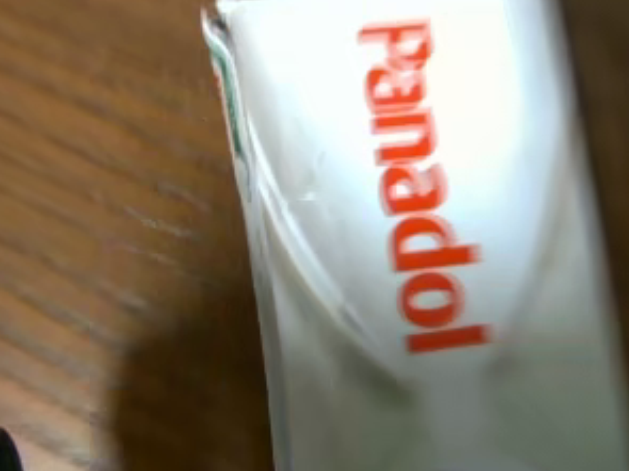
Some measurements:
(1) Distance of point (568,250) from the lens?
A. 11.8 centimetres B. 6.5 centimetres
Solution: A. 11.8 centimetres
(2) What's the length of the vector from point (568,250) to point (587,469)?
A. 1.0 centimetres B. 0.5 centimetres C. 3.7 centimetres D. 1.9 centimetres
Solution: C. 3.7 centimetres
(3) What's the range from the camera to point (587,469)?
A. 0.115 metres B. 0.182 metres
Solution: A. 0.115 metres
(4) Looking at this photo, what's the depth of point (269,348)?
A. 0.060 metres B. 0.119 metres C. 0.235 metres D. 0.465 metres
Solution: B. 0.119 metres
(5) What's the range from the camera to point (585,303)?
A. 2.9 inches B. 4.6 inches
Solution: B. 4.6 inches
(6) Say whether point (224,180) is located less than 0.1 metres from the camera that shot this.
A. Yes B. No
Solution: B. No
